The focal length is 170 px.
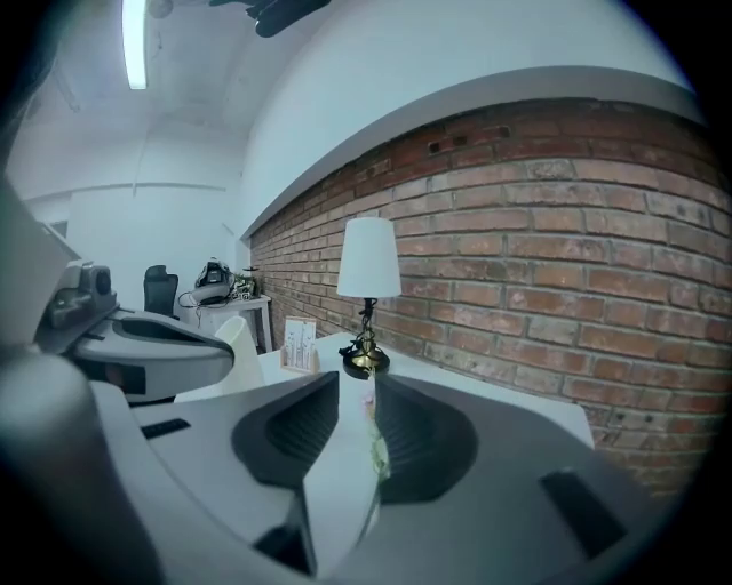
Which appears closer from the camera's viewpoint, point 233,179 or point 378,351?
point 378,351

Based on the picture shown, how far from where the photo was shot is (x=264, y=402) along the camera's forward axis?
0.06 meters

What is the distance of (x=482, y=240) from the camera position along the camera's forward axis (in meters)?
0.35

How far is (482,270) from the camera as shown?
353 mm

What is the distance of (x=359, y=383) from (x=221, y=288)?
4.074 feet

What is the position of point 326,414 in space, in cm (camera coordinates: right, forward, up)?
(-1.9, 8.9, -7.2)

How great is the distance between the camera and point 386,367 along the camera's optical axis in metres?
0.42

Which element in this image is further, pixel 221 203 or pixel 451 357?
pixel 221 203

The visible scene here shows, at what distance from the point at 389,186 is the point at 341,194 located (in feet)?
0.82

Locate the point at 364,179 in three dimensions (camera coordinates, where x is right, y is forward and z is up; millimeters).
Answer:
(20, 580, 422)

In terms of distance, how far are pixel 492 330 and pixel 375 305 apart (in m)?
0.36

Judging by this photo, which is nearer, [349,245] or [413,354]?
[349,245]

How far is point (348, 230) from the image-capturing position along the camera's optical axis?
38.4 cm

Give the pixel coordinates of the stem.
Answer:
[374,440]

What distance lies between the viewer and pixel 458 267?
394mm

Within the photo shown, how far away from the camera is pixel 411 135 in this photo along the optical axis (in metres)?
0.42

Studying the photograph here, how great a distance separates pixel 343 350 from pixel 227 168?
8.982 ft

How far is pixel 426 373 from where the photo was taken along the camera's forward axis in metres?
0.42
